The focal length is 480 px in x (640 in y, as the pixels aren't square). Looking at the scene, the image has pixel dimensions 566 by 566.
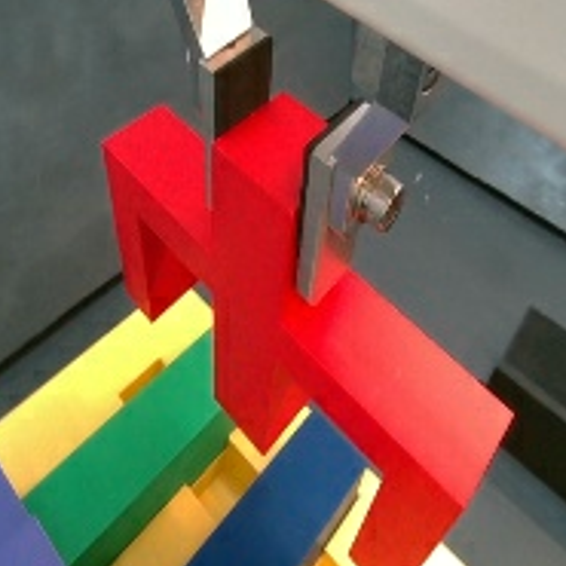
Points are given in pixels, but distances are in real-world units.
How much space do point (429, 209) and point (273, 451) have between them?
326mm

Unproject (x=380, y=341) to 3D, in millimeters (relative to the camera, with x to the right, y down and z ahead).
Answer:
(30, 13, 149)

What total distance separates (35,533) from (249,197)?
118 millimetres

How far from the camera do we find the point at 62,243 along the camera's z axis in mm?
379

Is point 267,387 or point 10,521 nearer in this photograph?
point 267,387

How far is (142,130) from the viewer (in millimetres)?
191

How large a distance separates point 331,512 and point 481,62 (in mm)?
194

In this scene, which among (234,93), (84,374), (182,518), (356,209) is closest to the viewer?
(356,209)

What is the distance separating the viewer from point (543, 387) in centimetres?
39.2

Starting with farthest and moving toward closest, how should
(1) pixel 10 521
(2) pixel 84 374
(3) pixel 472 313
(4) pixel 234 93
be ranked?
(3) pixel 472 313, (2) pixel 84 374, (1) pixel 10 521, (4) pixel 234 93

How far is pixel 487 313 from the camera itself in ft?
1.459

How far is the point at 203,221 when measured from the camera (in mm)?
168

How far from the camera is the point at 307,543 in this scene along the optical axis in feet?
0.719

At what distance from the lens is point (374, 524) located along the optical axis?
15.6 cm

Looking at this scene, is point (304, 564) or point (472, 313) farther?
point (472, 313)

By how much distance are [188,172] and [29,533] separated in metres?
0.114

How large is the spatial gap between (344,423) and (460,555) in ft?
0.712

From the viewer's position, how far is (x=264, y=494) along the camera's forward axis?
0.230 m

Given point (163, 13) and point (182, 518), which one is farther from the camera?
point (163, 13)

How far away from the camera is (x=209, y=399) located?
10.19 inches

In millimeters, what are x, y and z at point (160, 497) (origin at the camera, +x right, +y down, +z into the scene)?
(-64, 84, 240)

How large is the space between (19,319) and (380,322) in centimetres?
30.7

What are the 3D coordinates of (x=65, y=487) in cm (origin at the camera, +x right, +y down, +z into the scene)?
(-10.5, 7.4, 21.8)
